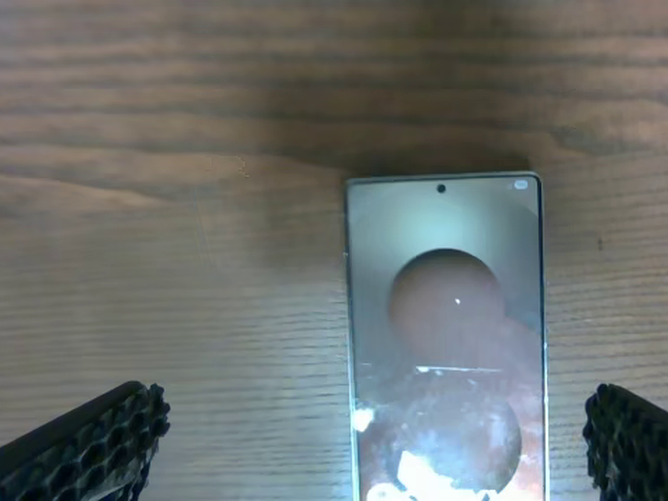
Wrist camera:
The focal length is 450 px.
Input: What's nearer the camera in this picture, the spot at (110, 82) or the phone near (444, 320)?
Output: Closer: the phone near (444, 320)
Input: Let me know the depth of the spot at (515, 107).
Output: I'd estimate 17.6 cm.
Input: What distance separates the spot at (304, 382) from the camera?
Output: Approximately 19.3 cm.
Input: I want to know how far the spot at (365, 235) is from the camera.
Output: The camera is 17.7 cm from the spot at (365, 235).
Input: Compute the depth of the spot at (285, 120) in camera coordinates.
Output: It's 18.9 cm away.
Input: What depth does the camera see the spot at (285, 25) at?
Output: Somewhere near 18.7 cm.
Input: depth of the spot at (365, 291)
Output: It's about 17.7 cm away.
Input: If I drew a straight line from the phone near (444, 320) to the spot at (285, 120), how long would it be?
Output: Roughly 10.3 cm.
